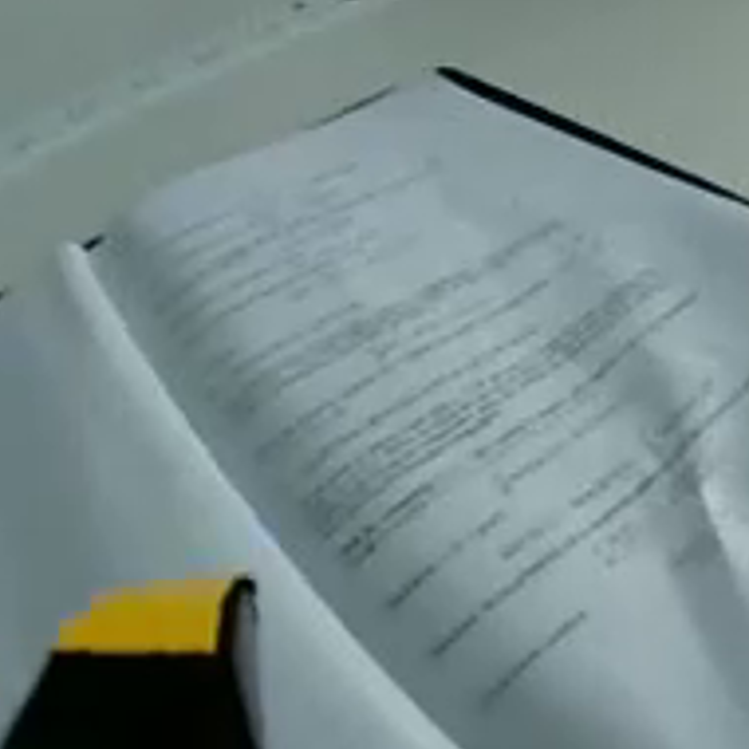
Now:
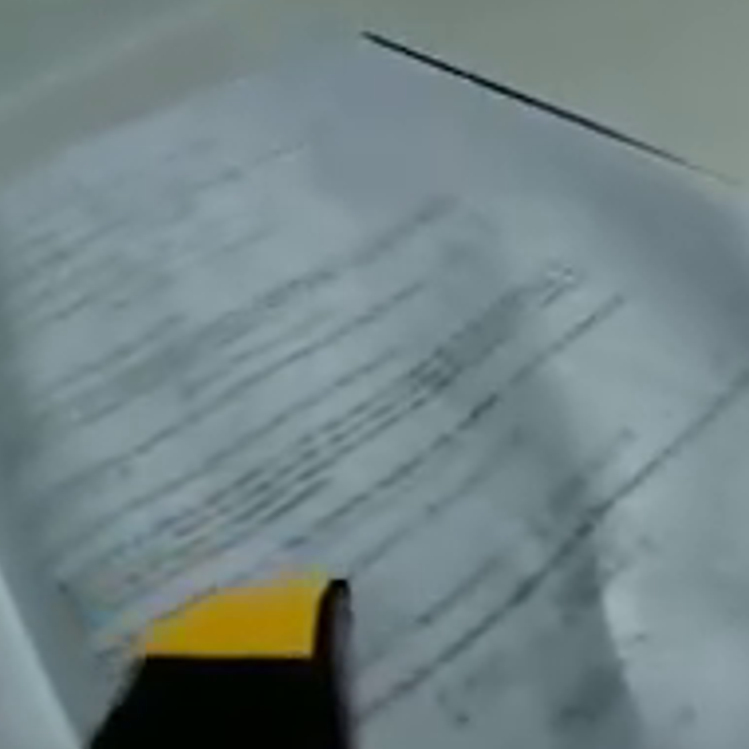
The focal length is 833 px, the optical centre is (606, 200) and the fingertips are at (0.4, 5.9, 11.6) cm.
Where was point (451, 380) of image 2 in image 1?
[579, 349]
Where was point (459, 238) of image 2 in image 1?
[570, 248]
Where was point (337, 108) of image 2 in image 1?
[449, 141]
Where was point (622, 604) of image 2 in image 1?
[713, 495]
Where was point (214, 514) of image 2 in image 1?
[415, 436]
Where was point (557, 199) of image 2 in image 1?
[642, 221]
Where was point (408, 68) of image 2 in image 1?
[486, 106]
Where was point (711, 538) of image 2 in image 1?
out of view
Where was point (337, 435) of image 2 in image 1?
[500, 384]
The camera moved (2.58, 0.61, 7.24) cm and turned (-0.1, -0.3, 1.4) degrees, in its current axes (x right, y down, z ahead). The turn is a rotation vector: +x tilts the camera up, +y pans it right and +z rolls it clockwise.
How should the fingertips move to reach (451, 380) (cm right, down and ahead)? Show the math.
Match in image 1: (579, 349)
Lens distortion: small
With the camera's turn undone = (579, 349) rotated by (0.1, 0.3, -1.4) degrees = (587, 348)
Shift in x = 587 - 451 = 136 px
Pixels from centre = 587 - 606 = -19 px
Depth = (focal length * move right - pixels from centre * move ahead) / shift = (833 * 2.58 - (-19) * 7.24) / 136 = (2149.14 - (-137.56)) / 136 = 2286.7 / 136 = 16.8 cm
Right of the camera = (x - centre x) * depth / focal length = (451 - 606) * 16.8 / 833 = -3.1 cm
Down from the camera = (y - centre y) * depth / focal length = (380 - 200) * 16.8 / 833 = 3.6 cm
Offset = (right, down, depth) - fingertips = (-3.1, 3.6, 16.8) - (0.4, 5.9, 11.6) = (-3.5, -2.3, 5.2) cm
Between the fingers? no
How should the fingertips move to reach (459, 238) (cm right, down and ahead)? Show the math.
Match in image 1: (570, 248)
Lens distortion: small
With the camera's turn undone = (570, 248) rotated by (0.1, 0.3, -1.4) degrees = (576, 247)
Shift in x = 576 - 459 = 117 px
Pixels from centre = 576 - 606 = -30 px
Depth = (focal length * move right - pixels from centre * move ahead) / shift = (833 * 2.58 - (-30) * 7.24) / 117 = (2149.14 - (-217.2)) / 117 = 2366.34 / 117 = 20.2 cm
Right of the camera = (x - centre x) * depth / focal length = (459 - 606) * 20.2 / 833 = -3.6 cm
Down from the camera = (y - centre y) * depth / focal length = (238 - 200) * 20.2 / 833 = 0.9 cm
Offset = (right, down, depth) - fingertips = (-3.6, 0.9, 20.2) - (0.4, 5.9, 11.6) = (-4.0, -5.0, 8.6) cm
Between the fingers? no
